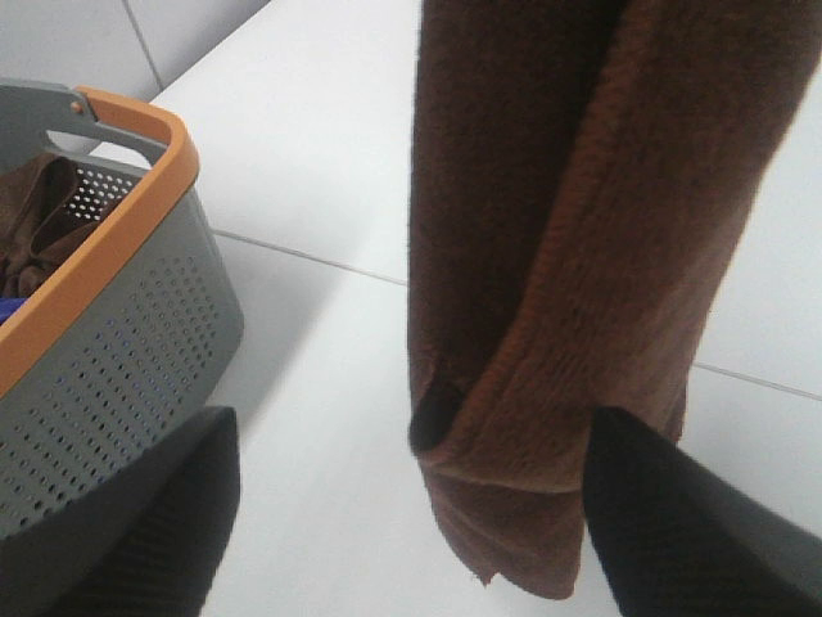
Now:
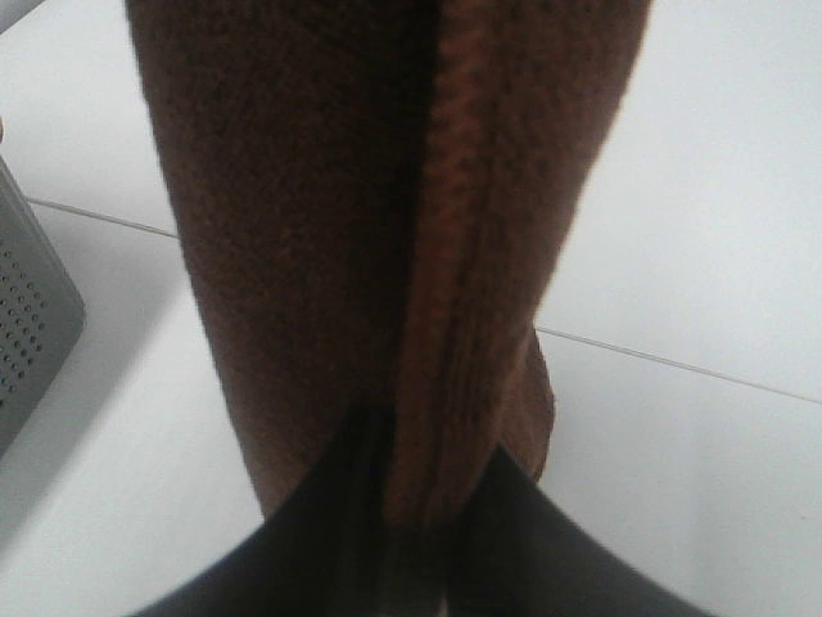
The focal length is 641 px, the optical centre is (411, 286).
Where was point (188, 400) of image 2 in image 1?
[331, 404]
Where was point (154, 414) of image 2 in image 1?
[303, 415]
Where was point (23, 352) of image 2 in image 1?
[199, 356]
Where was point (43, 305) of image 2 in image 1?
[215, 315]
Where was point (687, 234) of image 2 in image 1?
[817, 263]
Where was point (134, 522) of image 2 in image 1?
[287, 509]
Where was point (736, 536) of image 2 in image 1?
out of view
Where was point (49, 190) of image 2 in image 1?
[211, 219]
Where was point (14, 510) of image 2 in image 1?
hidden
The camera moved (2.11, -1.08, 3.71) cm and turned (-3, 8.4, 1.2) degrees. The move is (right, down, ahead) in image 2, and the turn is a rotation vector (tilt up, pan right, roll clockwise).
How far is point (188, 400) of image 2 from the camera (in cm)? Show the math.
Same point in image 1: (331, 404)
Lens distortion: small
With the camera's turn undone = (331, 404) rotated by (3, -8.4, -1.2) degrees = (236, 375)
Shift in x = 236 − 188 = 48 px
Pixels from centre = 236 − 411 = -175 px
Depth = (focal length × move right − pixels from centre × move ahead) ÷ shift = (641 × 2.11 − (-175) × 3.71) ÷ 48 = (1352.51 − (-649.25)) ÷ 48 = 2001.76 ÷ 48 = 41.7 cm
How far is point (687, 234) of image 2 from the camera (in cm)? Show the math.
Same point in image 1: (817, 263)
Lens distortion: small
With the camera's turn undone = (817, 263) rotated by (3, -8.4, -1.2) degrees = (696, 225)
Shift in x = 696 − 687 = 9 px, too small to triangulate
Depth ≈ 49.5 cm
